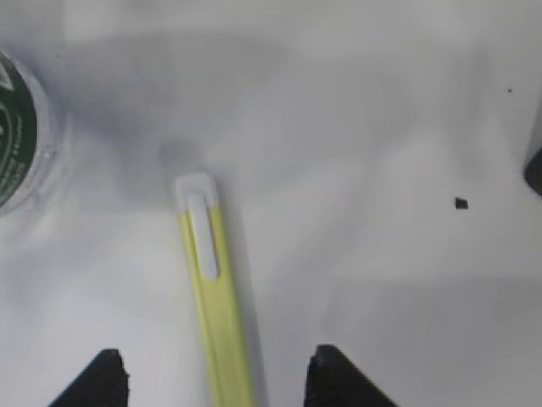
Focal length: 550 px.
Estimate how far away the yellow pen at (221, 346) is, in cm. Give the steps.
Real size: about 1.5 cm
Endpoints: (204, 349), (244, 342)
Size in the image = sqrt((244 - 204)^2 + (349 - 342)^2) = 41 px
Distance from the camera = focal length * real size / size in the image = 550 * 1.5 / 41 = 20.1 cm
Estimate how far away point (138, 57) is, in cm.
19.4
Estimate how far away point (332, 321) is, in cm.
20.1
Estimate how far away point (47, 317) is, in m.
0.205
